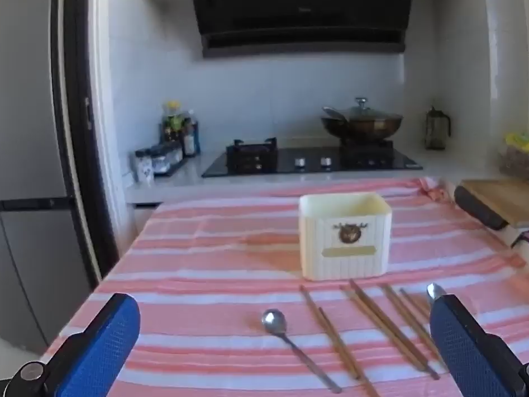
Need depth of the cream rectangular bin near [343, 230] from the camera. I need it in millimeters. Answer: It's 585 mm away.
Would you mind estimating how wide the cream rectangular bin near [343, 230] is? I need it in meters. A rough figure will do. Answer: Approximately 0.16 m.
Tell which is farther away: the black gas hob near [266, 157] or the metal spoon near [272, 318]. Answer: It's the black gas hob.
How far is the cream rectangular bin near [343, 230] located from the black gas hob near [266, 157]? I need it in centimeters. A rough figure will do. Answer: Somewhere around 74 cm.
